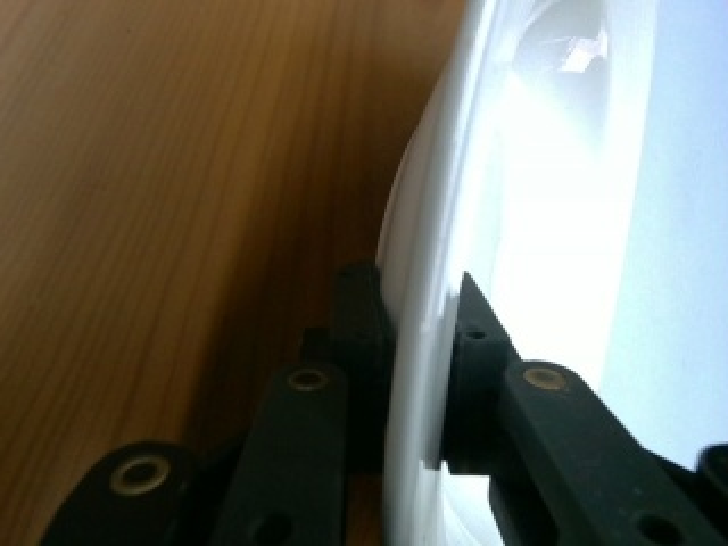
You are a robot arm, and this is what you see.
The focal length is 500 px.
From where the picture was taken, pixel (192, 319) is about 11.6 cm away.
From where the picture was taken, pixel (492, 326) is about 8.0 cm away.
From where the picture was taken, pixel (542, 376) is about 7.5 cm away.
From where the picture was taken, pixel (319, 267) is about 14.1 cm away.
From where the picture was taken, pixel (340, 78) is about 14.8 cm away.
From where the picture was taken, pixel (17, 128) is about 9.4 cm away.
